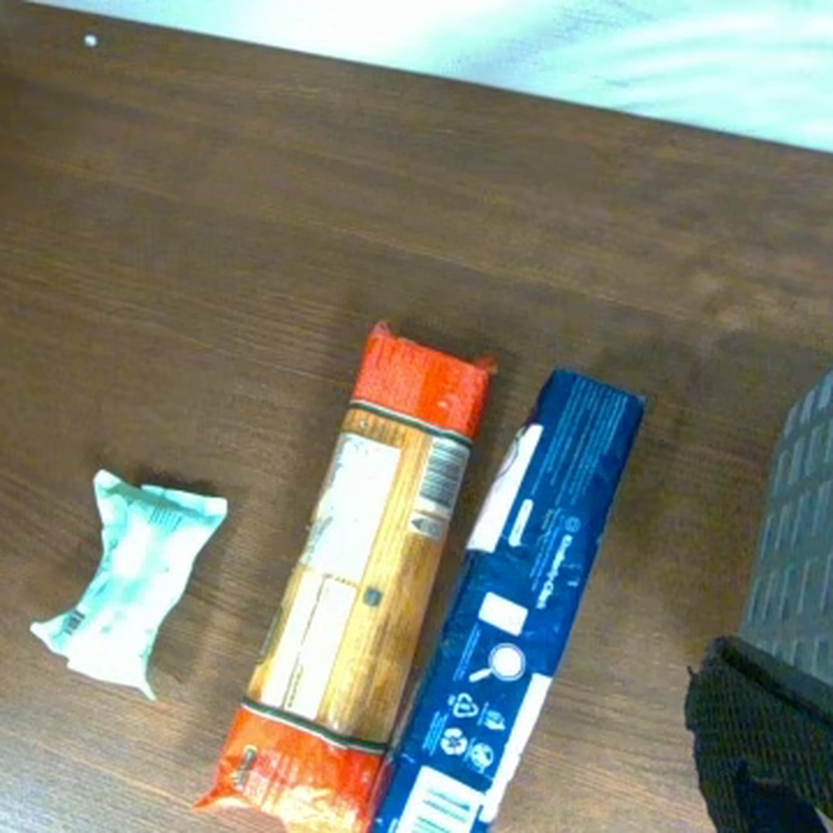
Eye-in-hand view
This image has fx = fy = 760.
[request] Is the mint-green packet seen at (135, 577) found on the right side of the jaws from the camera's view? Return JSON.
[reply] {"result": false}
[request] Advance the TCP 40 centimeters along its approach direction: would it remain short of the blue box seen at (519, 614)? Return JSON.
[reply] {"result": false}
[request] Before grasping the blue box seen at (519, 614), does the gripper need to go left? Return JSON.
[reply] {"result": false}
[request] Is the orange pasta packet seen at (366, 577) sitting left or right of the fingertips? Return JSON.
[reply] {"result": "right"}
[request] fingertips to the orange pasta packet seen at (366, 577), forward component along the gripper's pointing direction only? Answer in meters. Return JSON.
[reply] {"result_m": 0.273}
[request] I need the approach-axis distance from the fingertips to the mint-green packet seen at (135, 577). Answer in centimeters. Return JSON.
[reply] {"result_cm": 28.2}
